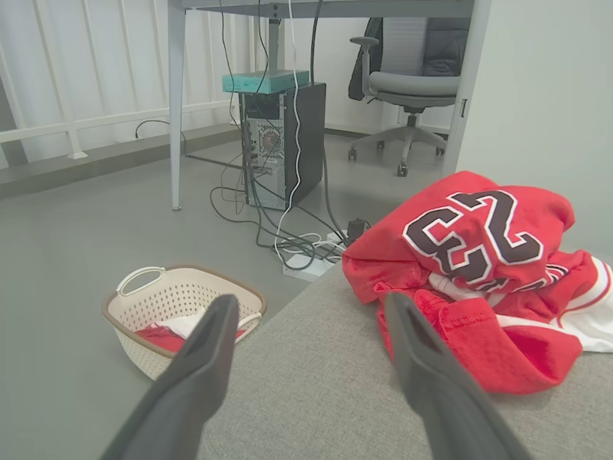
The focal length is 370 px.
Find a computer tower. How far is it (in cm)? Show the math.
Location: (269, 124)
Endpoints: (282, 91), (288, 206)
Span in pixels = sqrt((288 - 282)^2 + (206 - 91)^2) = 115 px
True span ≈ 41.2 cm
Depth = focal length * true span / span in pixels = 370 * 41.2 / 115 = 132.6 cm
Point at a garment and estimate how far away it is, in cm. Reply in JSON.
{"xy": [519, 299], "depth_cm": 26.9}
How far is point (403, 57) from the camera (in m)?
2.156
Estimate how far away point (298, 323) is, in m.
0.350
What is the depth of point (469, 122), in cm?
74.7
